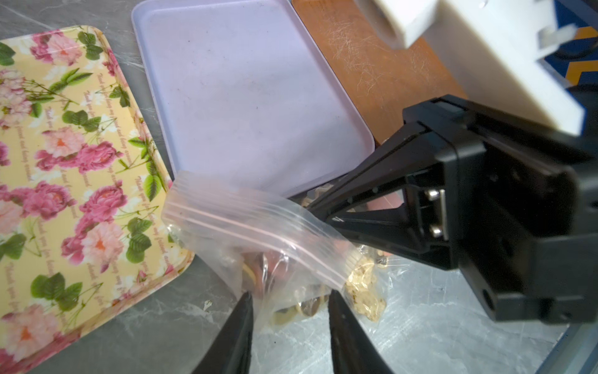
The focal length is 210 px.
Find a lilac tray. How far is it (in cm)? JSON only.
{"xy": [262, 123], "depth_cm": 24.7}
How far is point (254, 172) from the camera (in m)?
0.223
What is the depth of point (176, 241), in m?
0.185
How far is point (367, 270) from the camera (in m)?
0.183
